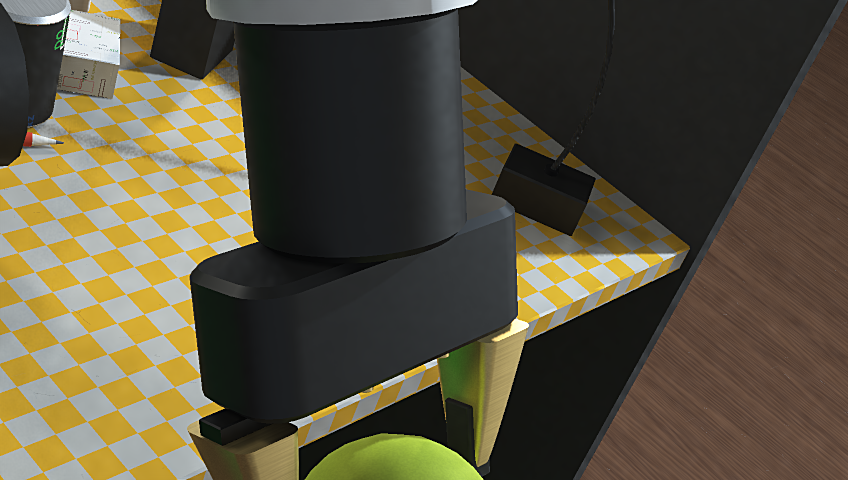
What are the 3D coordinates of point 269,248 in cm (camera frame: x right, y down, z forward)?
(-4.7, 0.3, 39.8)

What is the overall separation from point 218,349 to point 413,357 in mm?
63

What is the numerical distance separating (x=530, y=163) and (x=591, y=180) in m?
0.063

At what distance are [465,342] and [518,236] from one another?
0.794 metres

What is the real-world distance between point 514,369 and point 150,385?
1.687 feet

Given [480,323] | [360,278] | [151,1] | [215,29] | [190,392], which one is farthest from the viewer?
[151,1]

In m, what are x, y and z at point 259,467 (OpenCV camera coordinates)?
(-0.048, 0.067, 0.385)

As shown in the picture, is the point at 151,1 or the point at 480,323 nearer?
the point at 480,323

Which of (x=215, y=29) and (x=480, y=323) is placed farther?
(x=215, y=29)

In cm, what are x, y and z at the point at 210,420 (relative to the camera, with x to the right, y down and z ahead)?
(-6.3, 5.4, 38.9)

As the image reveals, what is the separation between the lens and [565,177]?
1.248m

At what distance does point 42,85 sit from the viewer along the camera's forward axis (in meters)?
1.090

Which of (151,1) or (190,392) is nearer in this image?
(190,392)

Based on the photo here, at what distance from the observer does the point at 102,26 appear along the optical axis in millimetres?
1207

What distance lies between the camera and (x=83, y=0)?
1271 millimetres

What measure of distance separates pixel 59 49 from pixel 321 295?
775mm

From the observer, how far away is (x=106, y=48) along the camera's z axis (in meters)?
1.180

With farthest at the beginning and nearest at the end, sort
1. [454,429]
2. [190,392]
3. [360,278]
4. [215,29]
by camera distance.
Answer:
[215,29] > [190,392] > [454,429] > [360,278]

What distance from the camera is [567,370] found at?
4.761 feet

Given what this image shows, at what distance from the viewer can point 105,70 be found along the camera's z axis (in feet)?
3.832

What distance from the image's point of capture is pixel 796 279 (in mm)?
3039

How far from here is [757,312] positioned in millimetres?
2876

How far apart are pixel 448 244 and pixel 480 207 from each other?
0.027 m
